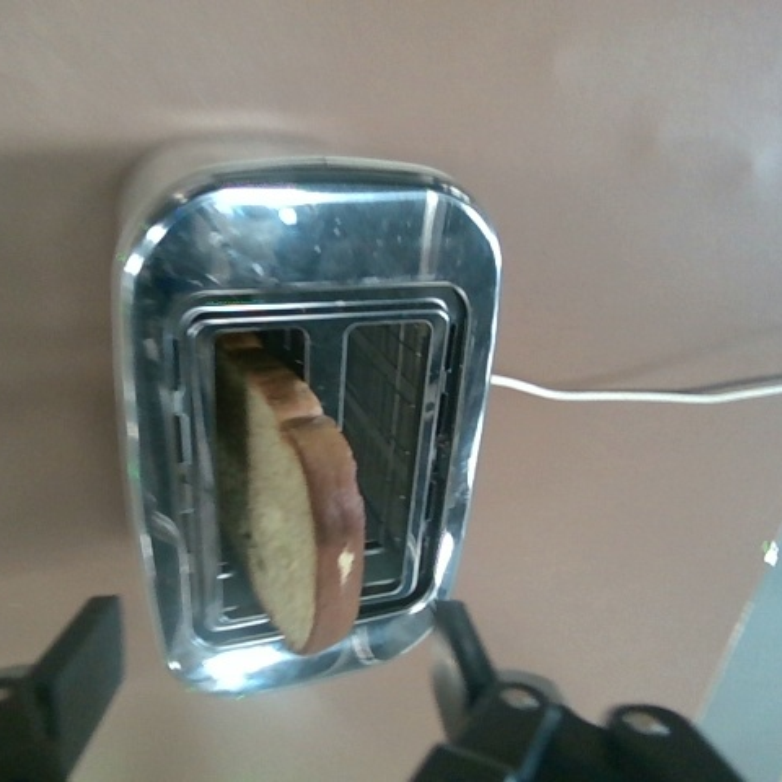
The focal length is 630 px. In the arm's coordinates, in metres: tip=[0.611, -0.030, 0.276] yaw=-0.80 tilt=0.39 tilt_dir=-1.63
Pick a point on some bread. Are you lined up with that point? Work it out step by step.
Bread: pixel (290, 497)
Going straight down, the gripper lands at: (224, 441)
Offset right in the picture ≈ 0.017 m
Offset up in the picture ≈ -0.003 m
Picture right, in the arm's axes = (cos(yaw), sin(yaw)) = (cos(-0.80), sin(-0.80)) = (0.697, -0.717)
Picture up, in the arm's axes = (-sin(yaw), cos(yaw)) = (0.717, 0.697)
Move = offset right × picture right + offset up × picture up = 0.017 × (0.697, -0.717) + (-0.003) × (0.717, 0.697) = (0.010, -0.014) m
Target = tip + move = (0.611, -0.030) + (0.010, -0.014) = (0.621, -0.044) m
Distance to move = √(0.010² + (-0.014)²) = 0.017 m
Lined up (within 0.02 m)? 0.017 < 0.02, so yes
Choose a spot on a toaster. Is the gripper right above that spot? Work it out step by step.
Toaster: pixel (359, 264)
Going straight down, the gripper lands at: (224, 441)
Offset right in the picture ≈ 0.053 m
Offset up in the picture ≈ 0.071 m
Picture right, in the arm's axes = (cos(yaw), sin(yaw)) = (cos(-0.80), sin(-0.80)) = (0.697, -0.717)
Picture up, in the arm's axes = (-sin(yaw), cos(yaw)) = (0.717, 0.697)
Move = offset right × picture right + offset up × picture up = 0.053 × (0.697, -0.717) + 0.071 × (0.717, 0.697) = (0.088, 0.011) m
Target = tip + move = (0.611, -0.030) + (0.088, 0.011) = (0.699, -0.019) m
Distance to move = √(0.088² + 0.011²) = 0.089 m
Lined up (within 0.02 m)? 0.089 ≥ 0.02, so no
